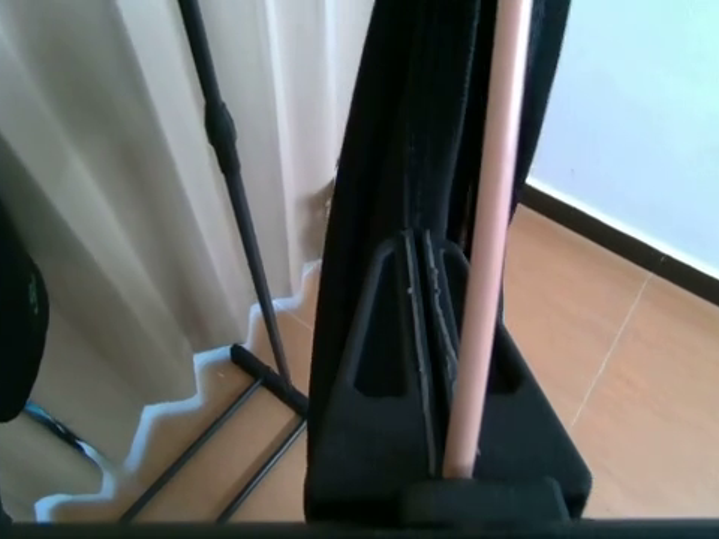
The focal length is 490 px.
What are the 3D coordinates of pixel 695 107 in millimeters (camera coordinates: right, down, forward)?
(771, -373, 1069)

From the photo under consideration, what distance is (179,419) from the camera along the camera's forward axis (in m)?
1.172

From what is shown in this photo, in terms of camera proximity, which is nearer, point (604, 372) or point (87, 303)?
point (87, 303)

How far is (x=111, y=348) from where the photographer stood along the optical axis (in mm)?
881

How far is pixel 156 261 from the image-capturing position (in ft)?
2.798

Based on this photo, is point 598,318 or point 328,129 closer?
point 328,129

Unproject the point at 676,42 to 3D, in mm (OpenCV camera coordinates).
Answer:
(683, -490, 1007)

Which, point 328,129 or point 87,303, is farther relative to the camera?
point 328,129

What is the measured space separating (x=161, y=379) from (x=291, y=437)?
1.048 feet

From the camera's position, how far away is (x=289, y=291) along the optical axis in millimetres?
1314

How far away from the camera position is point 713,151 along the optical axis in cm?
110.9

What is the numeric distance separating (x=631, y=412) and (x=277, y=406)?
0.867m

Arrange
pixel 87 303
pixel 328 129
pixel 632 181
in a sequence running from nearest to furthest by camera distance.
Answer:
pixel 87 303 < pixel 328 129 < pixel 632 181

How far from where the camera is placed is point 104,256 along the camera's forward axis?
76.5 centimetres

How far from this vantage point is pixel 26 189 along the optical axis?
614 millimetres

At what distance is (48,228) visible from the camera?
0.664m

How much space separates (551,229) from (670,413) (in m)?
0.643

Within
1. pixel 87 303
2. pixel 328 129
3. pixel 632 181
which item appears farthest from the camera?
pixel 632 181

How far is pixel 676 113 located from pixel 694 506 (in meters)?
0.897

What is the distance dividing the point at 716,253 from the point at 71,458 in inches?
63.13

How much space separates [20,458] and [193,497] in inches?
14.08

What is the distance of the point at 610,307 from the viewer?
1.354 metres

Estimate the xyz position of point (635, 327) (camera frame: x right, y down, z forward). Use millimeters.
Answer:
(767, 159, 1309)
